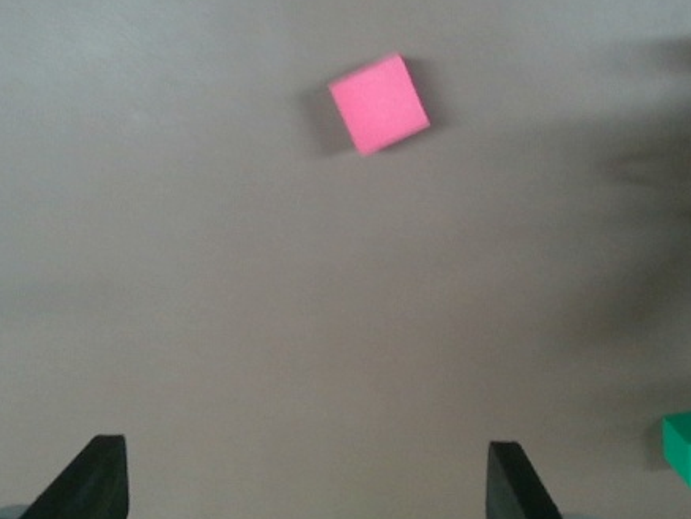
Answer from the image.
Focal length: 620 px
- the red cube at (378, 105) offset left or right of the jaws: 0.035 m right
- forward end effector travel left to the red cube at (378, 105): 0.325 m
